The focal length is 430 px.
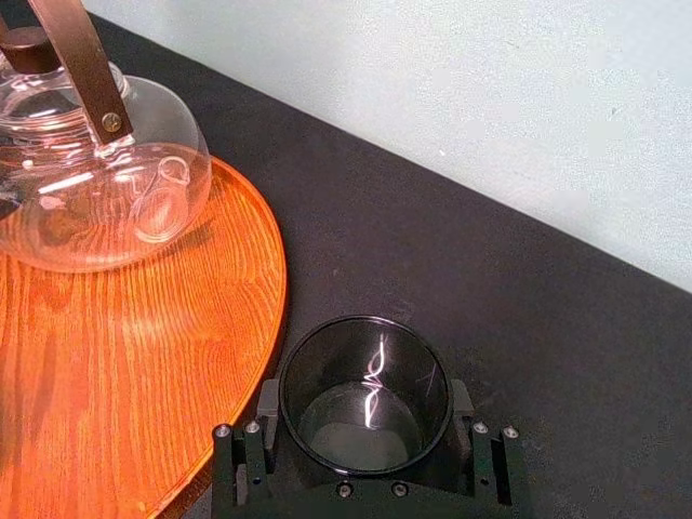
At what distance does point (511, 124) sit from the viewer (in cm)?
29.4

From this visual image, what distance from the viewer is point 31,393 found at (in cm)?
22.1

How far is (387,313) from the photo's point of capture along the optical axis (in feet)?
0.86

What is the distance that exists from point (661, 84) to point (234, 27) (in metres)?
0.37

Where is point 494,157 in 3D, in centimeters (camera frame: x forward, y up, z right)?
(31.7, 8.1, 10.9)

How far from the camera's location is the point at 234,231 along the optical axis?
0.998 ft

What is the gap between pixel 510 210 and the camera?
1.081 feet

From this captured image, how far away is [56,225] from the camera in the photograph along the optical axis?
9.39 inches

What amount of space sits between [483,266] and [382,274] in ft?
0.23

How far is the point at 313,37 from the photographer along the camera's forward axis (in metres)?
0.36

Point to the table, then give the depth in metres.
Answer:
(433, 260), 0.294 metres

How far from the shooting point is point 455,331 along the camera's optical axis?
25.5 cm

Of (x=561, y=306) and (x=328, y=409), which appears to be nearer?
(x=328, y=409)

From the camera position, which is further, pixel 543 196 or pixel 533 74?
pixel 543 196

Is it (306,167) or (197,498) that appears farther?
(306,167)

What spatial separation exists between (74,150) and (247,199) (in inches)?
4.84

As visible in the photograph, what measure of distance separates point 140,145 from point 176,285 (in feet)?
0.29

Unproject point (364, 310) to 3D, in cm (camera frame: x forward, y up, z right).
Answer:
(26.4, -2.8, 1.0)
